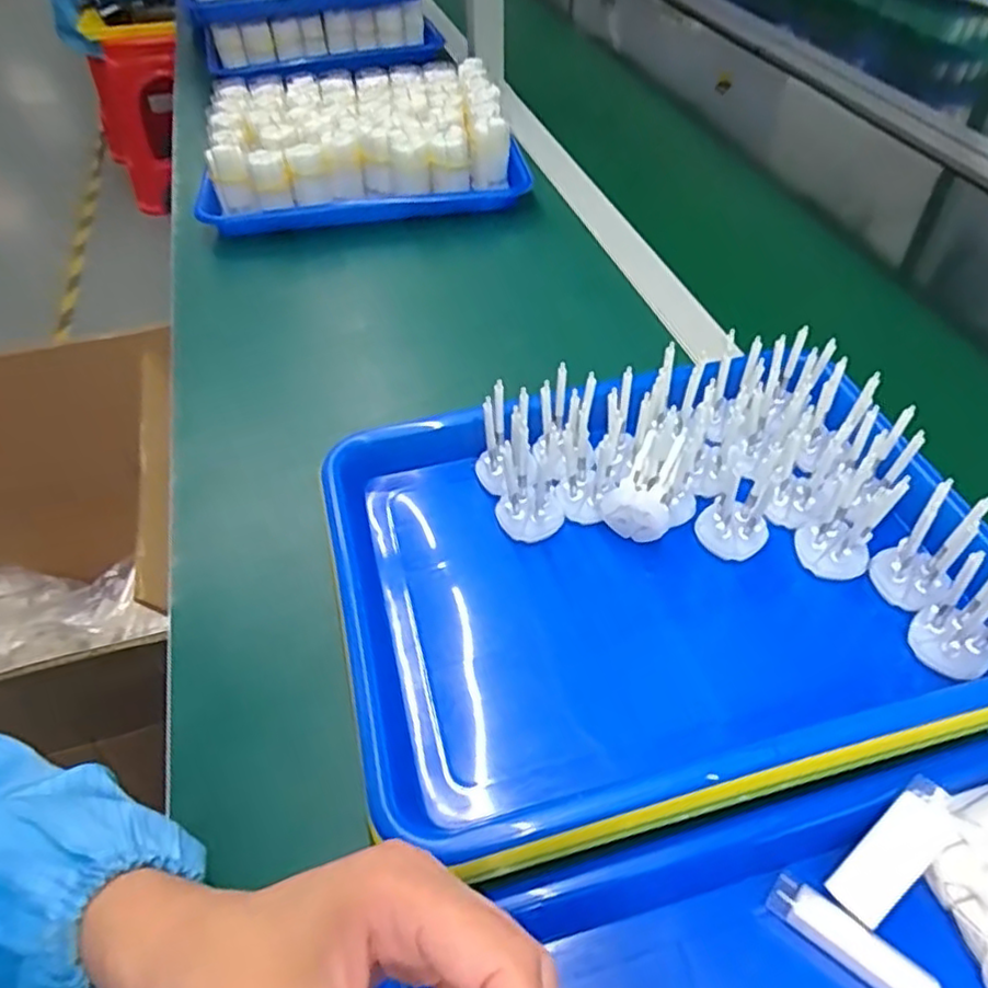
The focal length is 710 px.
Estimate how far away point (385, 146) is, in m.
0.701
